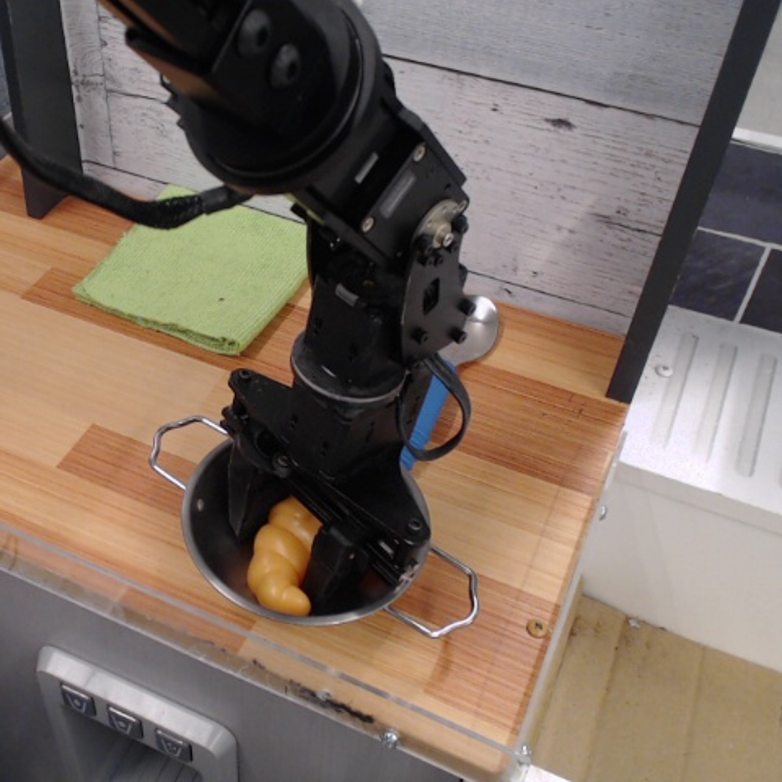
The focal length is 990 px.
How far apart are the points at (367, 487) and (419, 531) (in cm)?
2.5
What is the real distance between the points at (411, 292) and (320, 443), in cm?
7.8
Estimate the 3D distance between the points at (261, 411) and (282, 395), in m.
0.01
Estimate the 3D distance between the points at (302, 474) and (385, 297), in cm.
8.2
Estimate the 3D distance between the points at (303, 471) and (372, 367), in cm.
5.6
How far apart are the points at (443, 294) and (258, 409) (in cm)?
9.9
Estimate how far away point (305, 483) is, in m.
0.38
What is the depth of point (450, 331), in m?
0.33
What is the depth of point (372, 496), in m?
0.35
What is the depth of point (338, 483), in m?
0.36
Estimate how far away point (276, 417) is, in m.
0.38
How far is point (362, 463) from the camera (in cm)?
36.3
